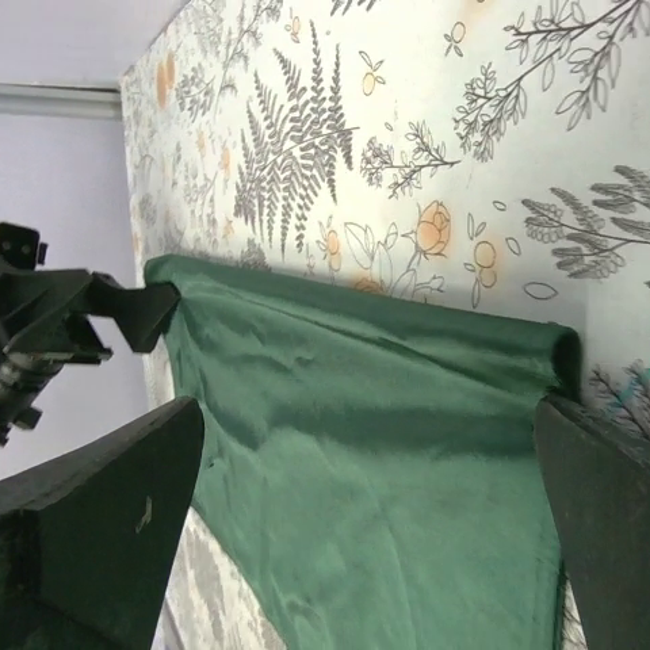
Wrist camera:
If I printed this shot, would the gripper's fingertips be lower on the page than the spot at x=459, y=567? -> no
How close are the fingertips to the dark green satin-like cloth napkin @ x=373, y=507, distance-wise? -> roughly 10.4 cm
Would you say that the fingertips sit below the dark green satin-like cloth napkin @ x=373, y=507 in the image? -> no
